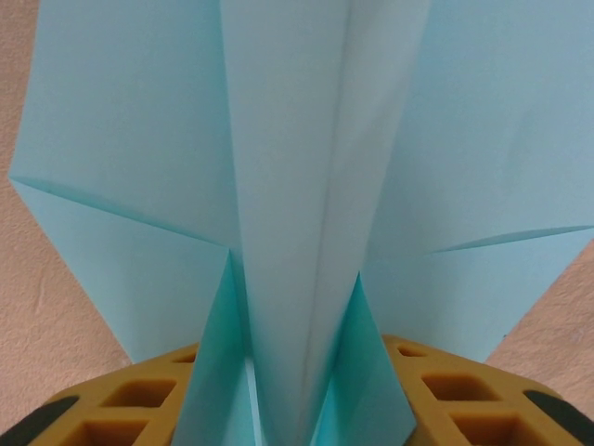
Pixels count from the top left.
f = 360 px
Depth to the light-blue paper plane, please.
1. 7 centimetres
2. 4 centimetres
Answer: 1.
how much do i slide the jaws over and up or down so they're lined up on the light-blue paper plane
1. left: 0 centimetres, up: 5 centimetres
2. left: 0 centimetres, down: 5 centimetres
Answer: 1.
